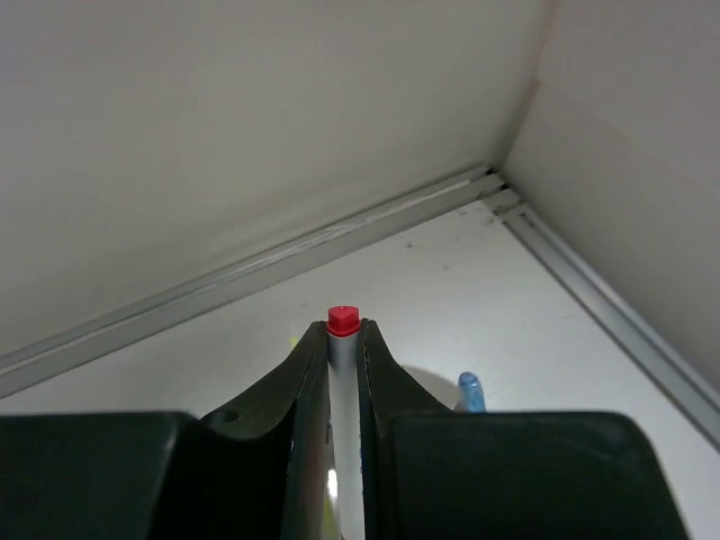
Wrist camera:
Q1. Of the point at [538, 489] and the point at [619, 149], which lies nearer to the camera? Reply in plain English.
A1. Of the point at [538, 489] and the point at [619, 149], the camera is closer to the point at [538, 489].

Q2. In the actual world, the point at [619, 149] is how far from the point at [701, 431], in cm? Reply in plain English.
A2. The segment joining the point at [619, 149] and the point at [701, 431] has a length of 27 centimeters.

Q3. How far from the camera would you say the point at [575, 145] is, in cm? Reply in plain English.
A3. From where the picture was taken, the point at [575, 145] is about 46 centimeters away.

